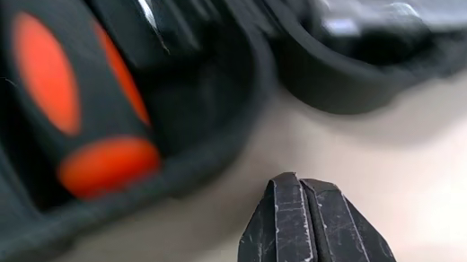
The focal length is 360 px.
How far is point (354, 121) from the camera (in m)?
0.12
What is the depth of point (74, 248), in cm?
8.8
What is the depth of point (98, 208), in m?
0.07
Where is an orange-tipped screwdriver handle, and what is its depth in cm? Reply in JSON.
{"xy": [71, 108], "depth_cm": 7.6}
